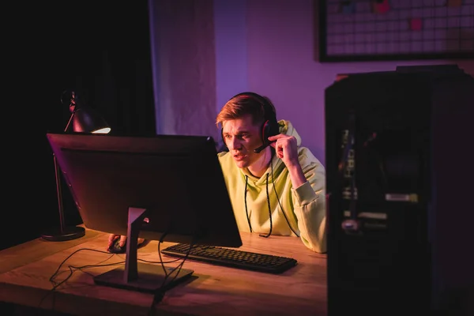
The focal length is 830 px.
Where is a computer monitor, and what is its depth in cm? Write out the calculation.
Pixel: (148, 196)
Edge pixels: (47, 136), (241, 245)
Span in the image = sqrt((241 - 47)^2 + (245 - 136)^2) = 223 px
True span ≈ 57.7 cm
Depth = focal length * true span / span in the image = 830 * 57.7 / 223 = 214.8 cm
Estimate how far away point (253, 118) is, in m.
2.73
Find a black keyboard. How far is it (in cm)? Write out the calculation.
Pixel: (232, 257)
Edge pixels: (163, 250), (294, 265)
Span in the image = sqrt((294 - 163)^2 + (265 - 250)^2) = 132 px
True span ≈ 36.8 cm
Depth = focal length * true span / span in the image = 830 * 36.8 / 132 = 231.4 cm
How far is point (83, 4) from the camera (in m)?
3.02
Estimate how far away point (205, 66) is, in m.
3.62
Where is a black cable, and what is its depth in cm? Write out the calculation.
Pixel: (280, 203)
Edge pixels: (272, 158), (298, 236)
Span in the image = sqrt((298 - 272)^2 + (236 - 158)^2) = 82 px
True span ≈ 27.4 cm
Depth = focal length * true span / span in the image = 830 * 27.4 / 82 = 277.3 cm
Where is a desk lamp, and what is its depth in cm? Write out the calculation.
Pixel: (74, 125)
Edge pixels: (60, 240), (74, 92)
Span in the image = sqrt((74 - 60)^2 + (240 - 92)^2) = 149 px
True span ≈ 47.7 cm
Depth = focal length * true span / span in the image = 830 * 47.7 / 149 = 265.7 cm
